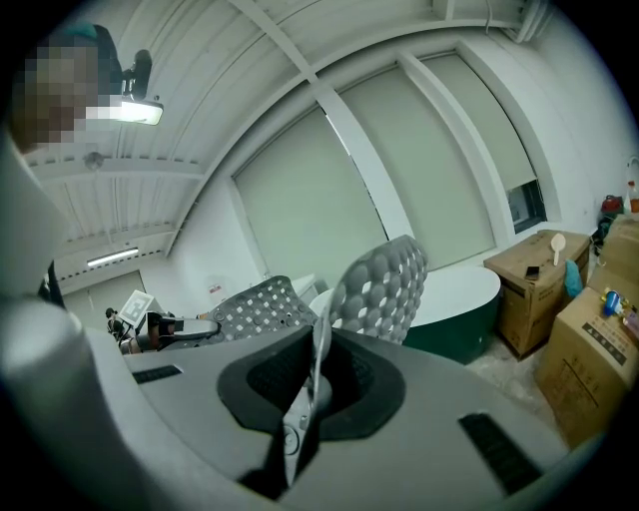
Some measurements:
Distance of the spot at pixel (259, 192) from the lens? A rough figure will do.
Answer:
1.8 meters.
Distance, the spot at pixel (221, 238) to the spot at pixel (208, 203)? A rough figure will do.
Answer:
0.7 meters.
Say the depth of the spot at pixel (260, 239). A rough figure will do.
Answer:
2.0 meters.
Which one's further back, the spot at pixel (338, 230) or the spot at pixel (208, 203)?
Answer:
The spot at pixel (208, 203).
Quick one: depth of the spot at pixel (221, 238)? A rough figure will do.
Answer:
2.1 meters.
